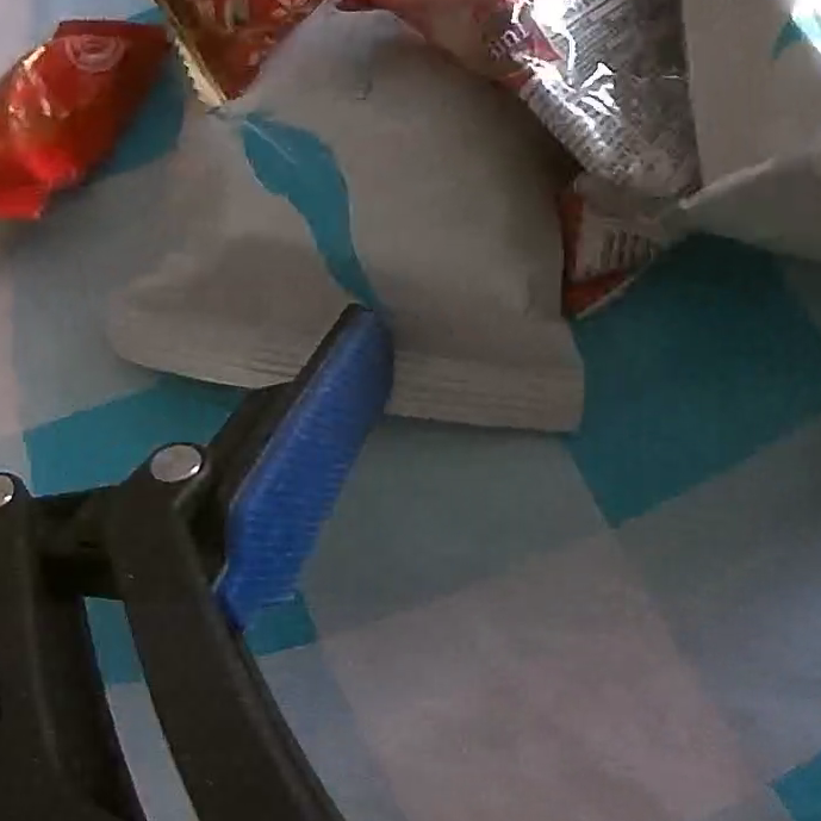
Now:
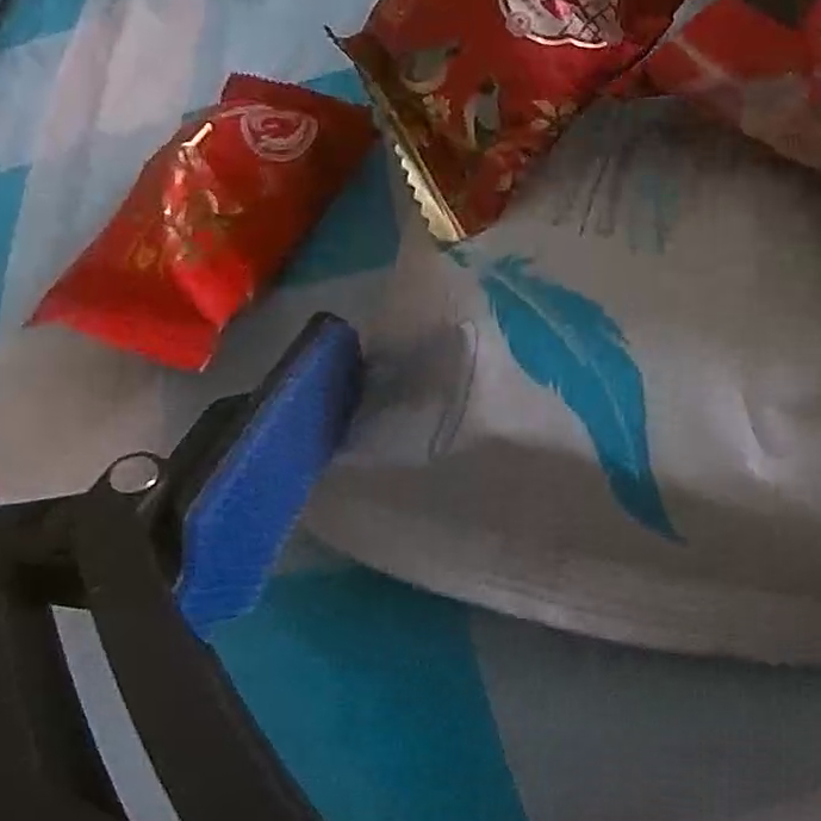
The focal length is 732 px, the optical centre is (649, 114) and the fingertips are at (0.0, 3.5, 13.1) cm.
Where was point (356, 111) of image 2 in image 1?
[154, 30]
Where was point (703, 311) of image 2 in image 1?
[404, 142]
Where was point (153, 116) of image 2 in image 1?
out of view
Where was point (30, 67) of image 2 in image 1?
out of view
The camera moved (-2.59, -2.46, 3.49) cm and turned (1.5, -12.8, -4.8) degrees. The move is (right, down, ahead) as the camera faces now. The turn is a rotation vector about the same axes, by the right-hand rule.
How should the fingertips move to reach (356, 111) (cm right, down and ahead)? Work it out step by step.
Same point in image 1: (154, 30)
Lens distortion: too large to triangulate
Estimated depth ≈ 14.3 cm
Right of the camera ≈ -6.0 cm
Down from the camera ≈ -0.1 cm
Offset = (right, down, depth) − fingertips = (-6.0, -0.1, 14.3) − (0.0, 3.5, 13.1) = (-6.0, -3.6, 1.2) cm
Is that point where the fingertips would close? no
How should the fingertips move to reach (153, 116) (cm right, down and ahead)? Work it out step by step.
Same point in image 1: out of view, so can't triangulate
Estimated depth ≈ 15.9 cm
Right of the camera ≈ -12.9 cm
Down from the camera ≈ 0.0 cm
Offset = (right, down, depth) − fingertips = (-12.9, 0.0, 15.9) − (0.0, 3.5, 13.1) = (-12.9, -3.5, 2.8) cm
Is that point where the fingertips would close? no
